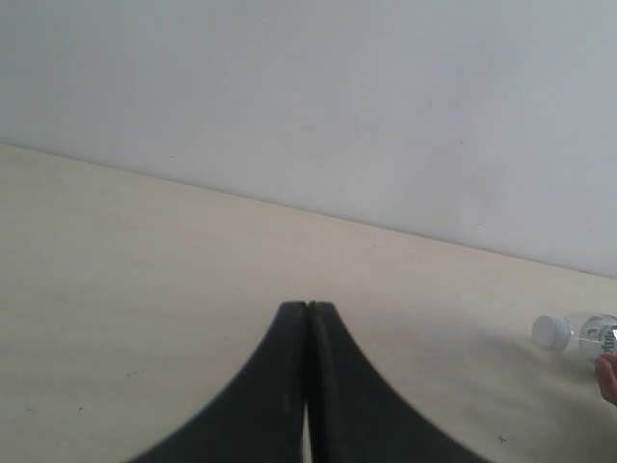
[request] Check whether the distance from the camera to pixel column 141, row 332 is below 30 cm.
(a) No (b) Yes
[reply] (a)
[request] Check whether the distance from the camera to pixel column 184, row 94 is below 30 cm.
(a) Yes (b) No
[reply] (b)
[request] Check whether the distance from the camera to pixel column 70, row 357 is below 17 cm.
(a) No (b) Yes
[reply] (a)
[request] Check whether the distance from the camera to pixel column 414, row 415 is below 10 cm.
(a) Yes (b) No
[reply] (a)
